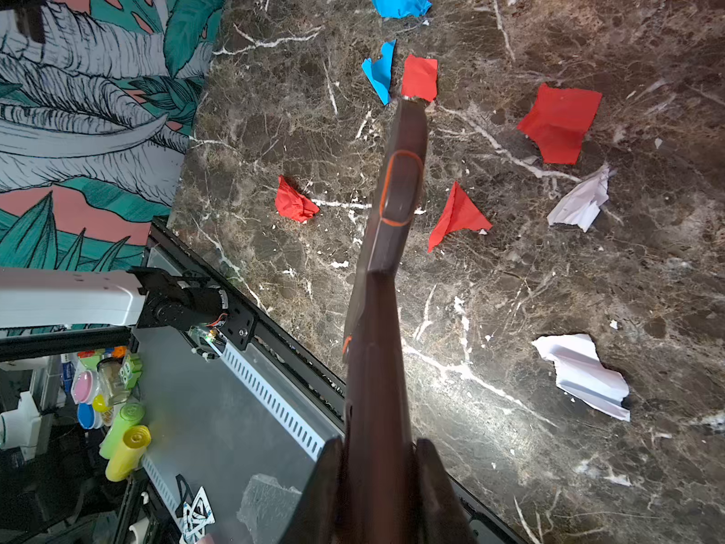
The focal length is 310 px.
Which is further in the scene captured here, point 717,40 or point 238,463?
point 238,463

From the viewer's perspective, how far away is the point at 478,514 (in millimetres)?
330

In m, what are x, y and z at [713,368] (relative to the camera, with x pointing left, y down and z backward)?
(-0.294, 0.075, -0.239)

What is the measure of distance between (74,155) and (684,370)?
3.041ft

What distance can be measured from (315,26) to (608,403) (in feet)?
1.976

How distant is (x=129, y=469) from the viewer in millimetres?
698

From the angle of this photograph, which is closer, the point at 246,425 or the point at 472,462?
the point at 472,462

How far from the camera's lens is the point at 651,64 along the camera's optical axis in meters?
0.272

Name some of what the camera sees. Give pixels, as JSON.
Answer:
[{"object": "brush", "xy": [391, 236]}]

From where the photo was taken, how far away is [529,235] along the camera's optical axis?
31.8 centimetres

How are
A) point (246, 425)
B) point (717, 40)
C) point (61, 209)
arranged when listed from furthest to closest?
point (61, 209)
point (246, 425)
point (717, 40)

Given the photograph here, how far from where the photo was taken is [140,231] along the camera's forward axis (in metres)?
0.735

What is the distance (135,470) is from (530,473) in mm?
856

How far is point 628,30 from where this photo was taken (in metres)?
0.282

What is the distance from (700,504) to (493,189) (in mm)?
319

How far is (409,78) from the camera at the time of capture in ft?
1.310

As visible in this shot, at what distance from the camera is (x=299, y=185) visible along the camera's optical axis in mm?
499

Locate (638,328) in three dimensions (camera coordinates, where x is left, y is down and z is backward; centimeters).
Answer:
(-25.3, 4.9, -26.7)
